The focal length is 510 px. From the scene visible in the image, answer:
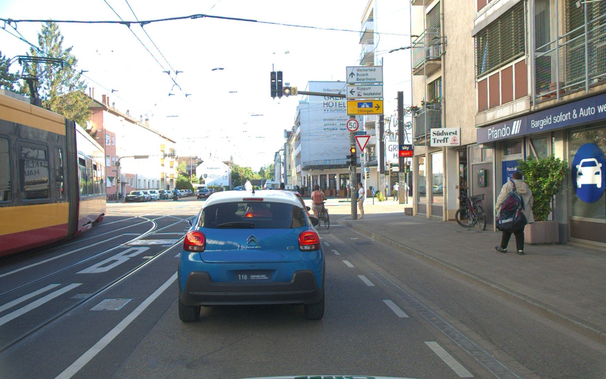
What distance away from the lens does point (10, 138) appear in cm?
992

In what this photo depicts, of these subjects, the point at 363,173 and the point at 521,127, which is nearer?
the point at 521,127

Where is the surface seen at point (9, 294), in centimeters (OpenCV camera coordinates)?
(-447, 154, 765)

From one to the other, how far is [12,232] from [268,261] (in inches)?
274

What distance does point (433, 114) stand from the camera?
19.2m

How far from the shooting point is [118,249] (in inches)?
509

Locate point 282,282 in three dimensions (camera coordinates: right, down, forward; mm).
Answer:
(-282, 987, 5504)

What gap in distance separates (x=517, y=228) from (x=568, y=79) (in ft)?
12.6

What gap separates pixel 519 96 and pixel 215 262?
9709 millimetres

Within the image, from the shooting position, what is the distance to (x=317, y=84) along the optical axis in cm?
7405

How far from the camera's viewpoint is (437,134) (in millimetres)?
17902

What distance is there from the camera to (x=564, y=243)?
450 inches

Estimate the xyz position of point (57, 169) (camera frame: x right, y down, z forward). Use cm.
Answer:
(-617, -41, 1255)

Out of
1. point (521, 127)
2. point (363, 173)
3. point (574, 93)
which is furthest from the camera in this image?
point (363, 173)

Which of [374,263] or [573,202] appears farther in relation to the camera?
[573,202]

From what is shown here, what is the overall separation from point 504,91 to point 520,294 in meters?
7.72

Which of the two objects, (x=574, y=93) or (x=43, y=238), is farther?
(x=43, y=238)

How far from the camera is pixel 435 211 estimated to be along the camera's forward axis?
2074 centimetres

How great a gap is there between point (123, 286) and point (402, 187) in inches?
1283

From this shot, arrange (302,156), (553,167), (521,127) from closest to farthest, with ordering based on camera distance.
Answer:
1. (553,167)
2. (521,127)
3. (302,156)

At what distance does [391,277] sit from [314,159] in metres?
65.1

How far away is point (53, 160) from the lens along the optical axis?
39.1 ft

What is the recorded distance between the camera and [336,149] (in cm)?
7436
